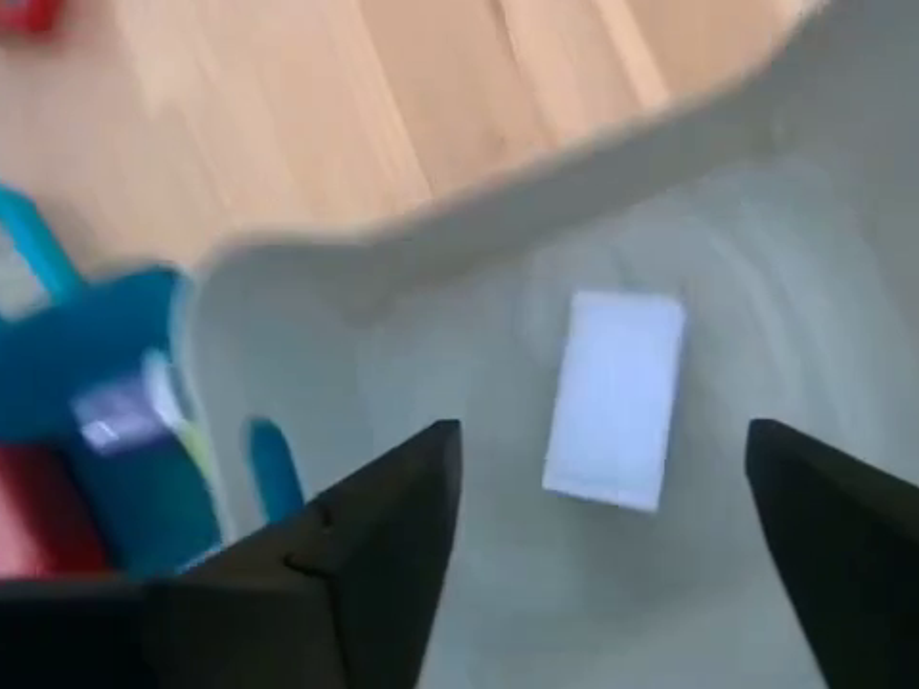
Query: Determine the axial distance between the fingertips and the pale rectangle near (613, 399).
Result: 4 inches
